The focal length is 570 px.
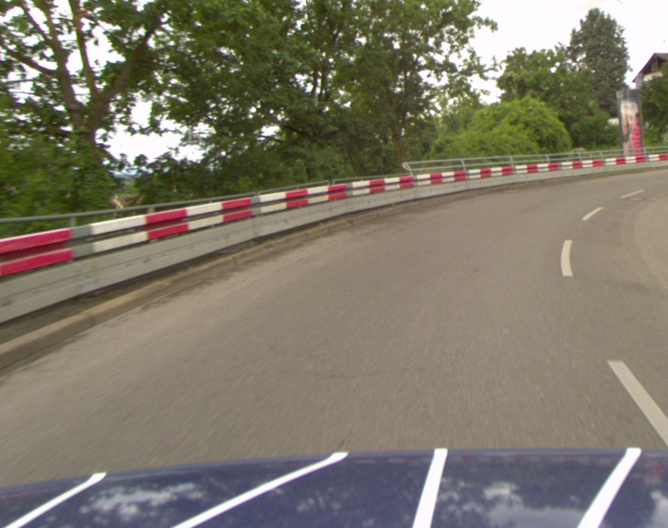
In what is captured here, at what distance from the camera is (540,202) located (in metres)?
17.5

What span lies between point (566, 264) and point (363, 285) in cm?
322

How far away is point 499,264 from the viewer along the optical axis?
27.9ft

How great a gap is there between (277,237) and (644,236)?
719 cm

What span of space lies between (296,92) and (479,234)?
28.3ft

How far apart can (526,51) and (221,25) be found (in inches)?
2009

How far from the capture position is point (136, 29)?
36.1ft

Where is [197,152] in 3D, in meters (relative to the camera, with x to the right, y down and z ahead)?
(-2.96, -2.58, 13.48)

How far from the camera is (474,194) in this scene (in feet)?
64.7

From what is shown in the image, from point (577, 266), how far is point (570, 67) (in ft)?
217

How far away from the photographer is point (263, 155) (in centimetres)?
1588

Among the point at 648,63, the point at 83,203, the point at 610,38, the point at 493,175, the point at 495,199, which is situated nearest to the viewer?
the point at 83,203

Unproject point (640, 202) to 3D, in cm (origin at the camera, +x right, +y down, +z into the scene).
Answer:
(961, -180, 1642)

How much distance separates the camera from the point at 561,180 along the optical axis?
81.7 ft

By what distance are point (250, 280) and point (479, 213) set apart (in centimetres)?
878

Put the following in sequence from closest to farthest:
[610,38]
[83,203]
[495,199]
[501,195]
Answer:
[83,203] < [495,199] < [501,195] < [610,38]

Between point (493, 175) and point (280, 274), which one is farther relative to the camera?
point (493, 175)

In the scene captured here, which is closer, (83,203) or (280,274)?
(280,274)

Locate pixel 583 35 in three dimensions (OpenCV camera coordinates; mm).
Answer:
(30983, -27992, 63231)

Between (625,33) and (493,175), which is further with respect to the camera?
(625,33)

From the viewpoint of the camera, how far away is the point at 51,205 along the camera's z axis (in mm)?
8731

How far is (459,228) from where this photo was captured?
1237cm

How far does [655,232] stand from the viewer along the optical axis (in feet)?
35.9
